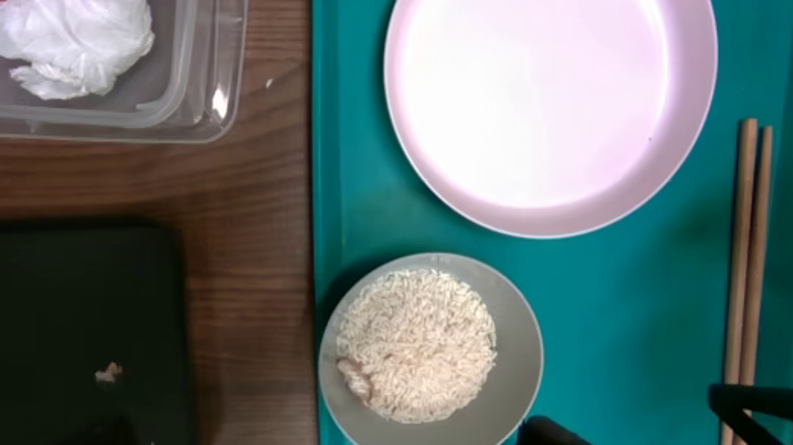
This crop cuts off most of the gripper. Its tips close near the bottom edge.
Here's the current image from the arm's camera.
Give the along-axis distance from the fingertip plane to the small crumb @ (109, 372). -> 167 mm ahead.
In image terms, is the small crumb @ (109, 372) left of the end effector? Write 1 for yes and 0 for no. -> 1
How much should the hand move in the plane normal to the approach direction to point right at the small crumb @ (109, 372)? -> It's 133 mm to the left and 120 mm down.
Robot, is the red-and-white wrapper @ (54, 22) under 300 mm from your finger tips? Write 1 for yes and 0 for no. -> 1
